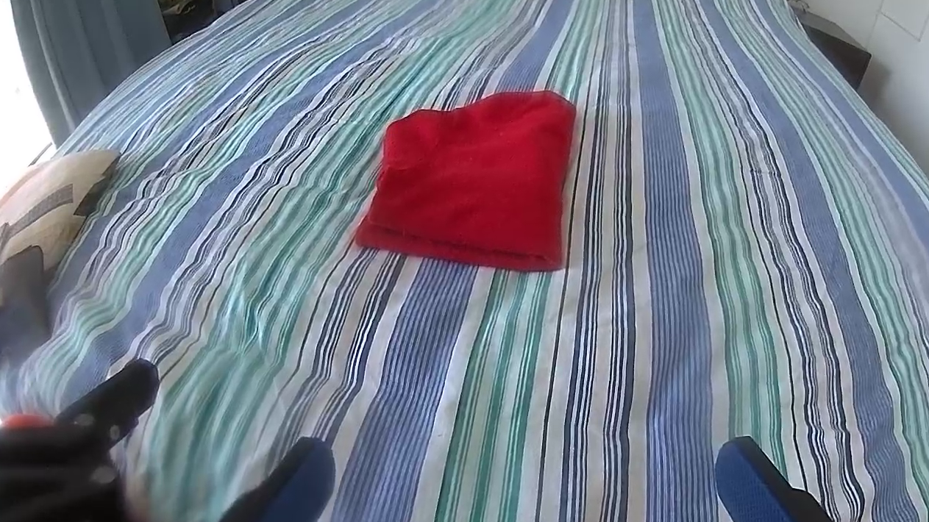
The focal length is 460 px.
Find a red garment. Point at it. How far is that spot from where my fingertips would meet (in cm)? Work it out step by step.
Where the fingertips would meet: at (523, 438), depth: about 12.9 cm
Red garment: at (468, 184), depth: about 40.4 cm
Ahead = object depth - fingertip depth = 40.4 - 12.9 = 27.5 cm
Right of the fingertips: about -4.8 cm
Down from the fingertips: about -15.5 cm
Distance = sqrt(ahead^2 + right^2 + down^2) = sqrt(27.5^2 + (-4.8)^2 + (-15.5)^2) = 31.9 cm
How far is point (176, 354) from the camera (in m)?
0.309
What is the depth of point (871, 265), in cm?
41.0
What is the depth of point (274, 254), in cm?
37.4
